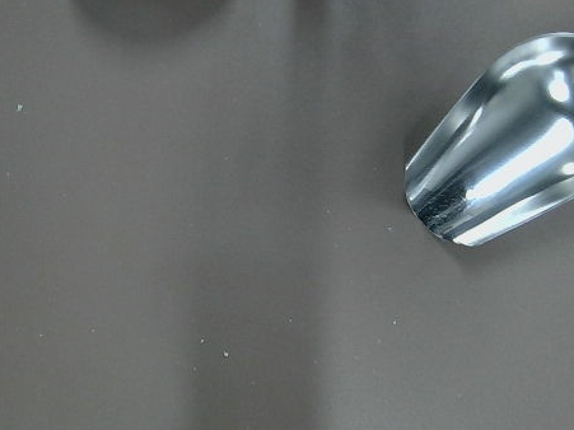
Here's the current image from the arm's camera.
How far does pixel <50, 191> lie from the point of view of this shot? approx. 43.8 cm
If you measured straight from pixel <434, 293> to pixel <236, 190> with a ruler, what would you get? approx. 15.4 cm
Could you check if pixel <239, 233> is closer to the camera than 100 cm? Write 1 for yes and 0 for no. 1
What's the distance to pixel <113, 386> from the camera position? approx. 41.7 cm
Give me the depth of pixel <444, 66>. approx. 41.1 cm
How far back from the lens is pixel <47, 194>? approx. 43.7 cm
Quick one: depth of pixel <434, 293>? approx. 39.7 cm
